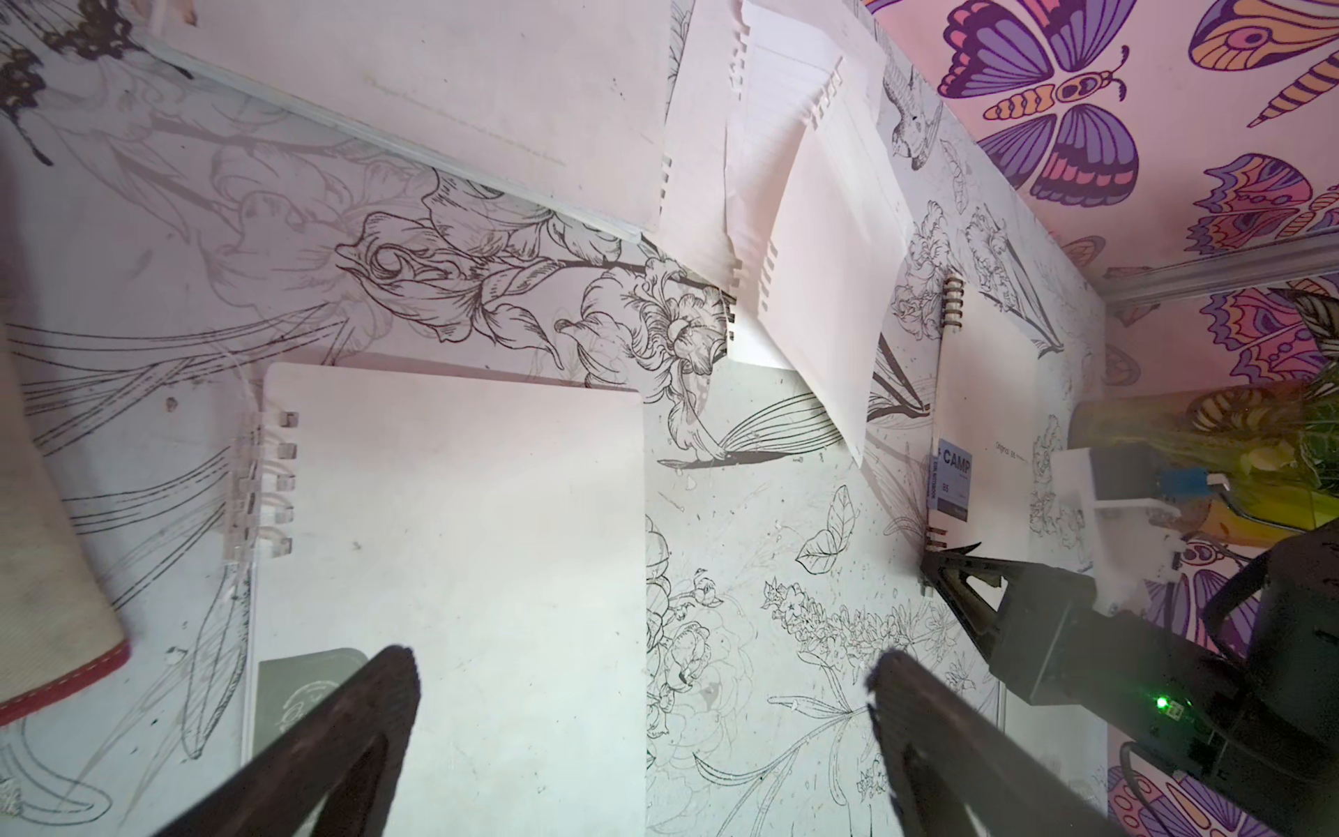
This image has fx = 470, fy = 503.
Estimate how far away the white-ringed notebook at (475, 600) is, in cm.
17.6
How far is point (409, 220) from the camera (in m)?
0.18
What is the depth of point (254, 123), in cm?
15.9
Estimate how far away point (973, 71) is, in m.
0.43
